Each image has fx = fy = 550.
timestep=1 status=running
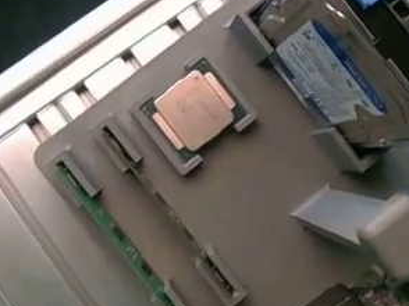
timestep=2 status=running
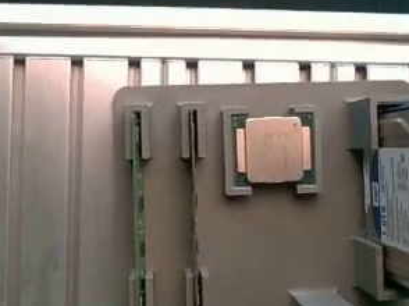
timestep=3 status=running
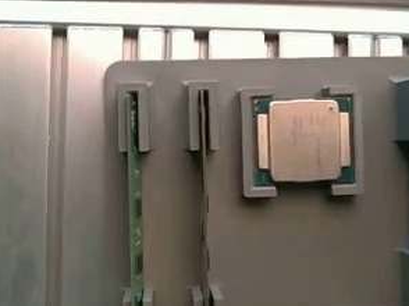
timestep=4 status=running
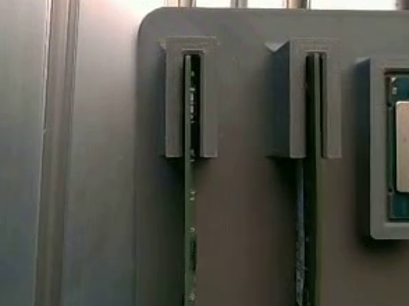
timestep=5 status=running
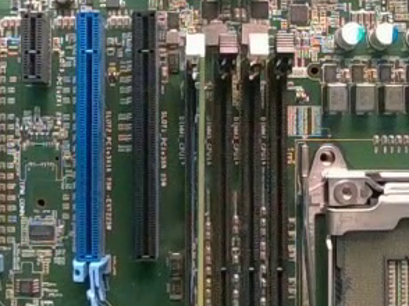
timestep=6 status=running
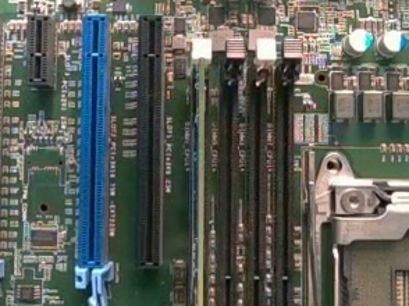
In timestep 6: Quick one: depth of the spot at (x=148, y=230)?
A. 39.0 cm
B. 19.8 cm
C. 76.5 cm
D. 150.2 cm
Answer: B
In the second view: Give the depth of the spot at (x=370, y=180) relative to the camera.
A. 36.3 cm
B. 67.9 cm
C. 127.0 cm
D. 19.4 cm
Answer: A
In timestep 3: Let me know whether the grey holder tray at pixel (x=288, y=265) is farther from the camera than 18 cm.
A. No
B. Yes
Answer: B
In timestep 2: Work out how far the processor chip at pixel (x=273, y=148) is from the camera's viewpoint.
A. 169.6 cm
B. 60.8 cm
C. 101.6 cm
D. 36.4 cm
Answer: D
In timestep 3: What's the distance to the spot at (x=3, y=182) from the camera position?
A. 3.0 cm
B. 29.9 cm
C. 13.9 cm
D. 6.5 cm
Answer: B
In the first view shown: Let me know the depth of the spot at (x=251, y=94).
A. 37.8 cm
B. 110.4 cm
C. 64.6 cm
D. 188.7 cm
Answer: A
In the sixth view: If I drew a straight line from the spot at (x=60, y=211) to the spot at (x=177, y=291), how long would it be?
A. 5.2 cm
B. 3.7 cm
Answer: A
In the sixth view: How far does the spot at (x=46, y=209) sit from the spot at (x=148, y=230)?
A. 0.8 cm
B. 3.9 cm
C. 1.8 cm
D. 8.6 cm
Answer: B
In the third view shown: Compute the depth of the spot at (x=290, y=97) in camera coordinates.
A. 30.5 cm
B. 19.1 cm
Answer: A
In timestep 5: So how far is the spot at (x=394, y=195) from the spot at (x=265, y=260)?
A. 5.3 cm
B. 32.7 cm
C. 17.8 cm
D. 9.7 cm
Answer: A
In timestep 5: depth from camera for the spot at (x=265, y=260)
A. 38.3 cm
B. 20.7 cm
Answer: B
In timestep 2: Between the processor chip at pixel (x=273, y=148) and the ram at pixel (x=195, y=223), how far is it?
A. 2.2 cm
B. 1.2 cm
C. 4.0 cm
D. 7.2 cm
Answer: D
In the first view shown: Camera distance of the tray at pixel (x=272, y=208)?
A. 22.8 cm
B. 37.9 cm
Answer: B
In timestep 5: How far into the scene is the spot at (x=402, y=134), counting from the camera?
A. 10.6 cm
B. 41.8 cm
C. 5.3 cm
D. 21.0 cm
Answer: D
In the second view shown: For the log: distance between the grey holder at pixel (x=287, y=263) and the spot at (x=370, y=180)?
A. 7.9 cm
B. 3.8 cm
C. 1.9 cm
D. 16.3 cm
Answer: A
